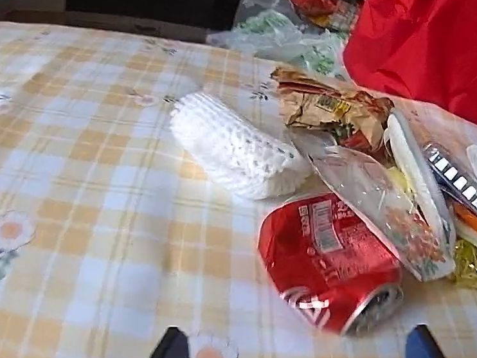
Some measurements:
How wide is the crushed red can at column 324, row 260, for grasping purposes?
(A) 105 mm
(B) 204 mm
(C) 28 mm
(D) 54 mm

A

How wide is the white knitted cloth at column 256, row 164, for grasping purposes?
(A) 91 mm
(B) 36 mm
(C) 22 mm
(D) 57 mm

D

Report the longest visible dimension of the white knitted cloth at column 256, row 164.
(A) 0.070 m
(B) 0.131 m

B

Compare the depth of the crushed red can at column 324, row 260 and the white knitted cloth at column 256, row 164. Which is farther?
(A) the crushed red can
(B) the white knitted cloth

B

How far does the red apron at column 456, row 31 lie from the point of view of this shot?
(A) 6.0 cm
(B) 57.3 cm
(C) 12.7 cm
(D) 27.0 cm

B

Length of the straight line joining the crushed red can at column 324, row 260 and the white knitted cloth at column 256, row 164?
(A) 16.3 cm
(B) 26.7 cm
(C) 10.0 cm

C

